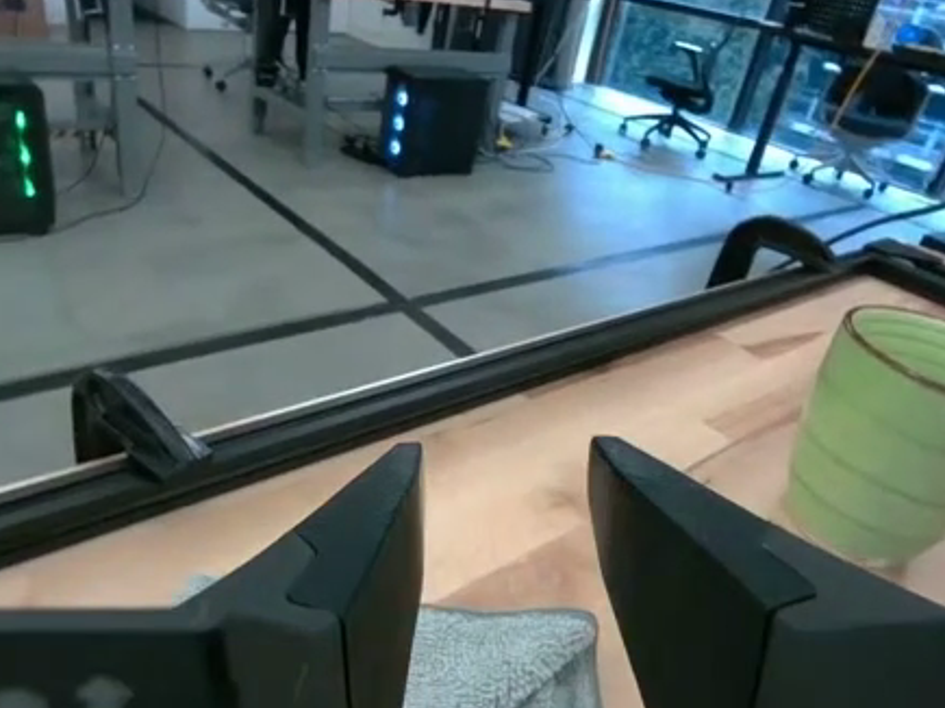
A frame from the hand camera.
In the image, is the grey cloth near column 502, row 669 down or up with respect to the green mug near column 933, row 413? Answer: down
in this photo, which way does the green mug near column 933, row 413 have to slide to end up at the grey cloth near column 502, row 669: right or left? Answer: left
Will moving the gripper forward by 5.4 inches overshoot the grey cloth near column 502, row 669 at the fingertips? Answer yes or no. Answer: yes
